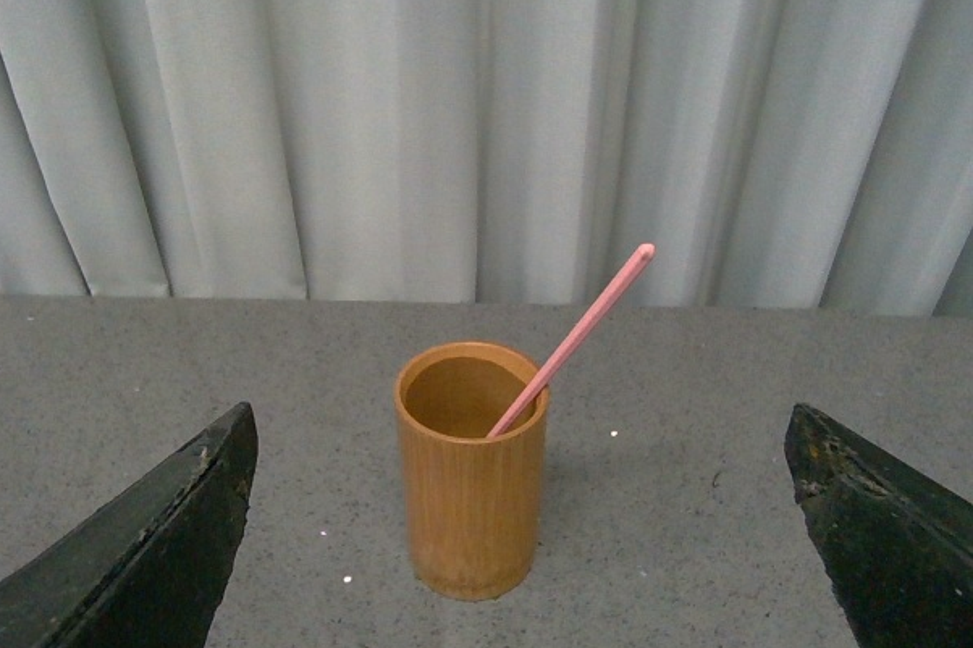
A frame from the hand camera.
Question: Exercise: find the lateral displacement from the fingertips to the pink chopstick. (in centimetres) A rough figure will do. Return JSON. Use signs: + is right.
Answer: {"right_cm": 8}

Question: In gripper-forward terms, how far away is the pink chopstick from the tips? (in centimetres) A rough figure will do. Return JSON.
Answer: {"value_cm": 19}

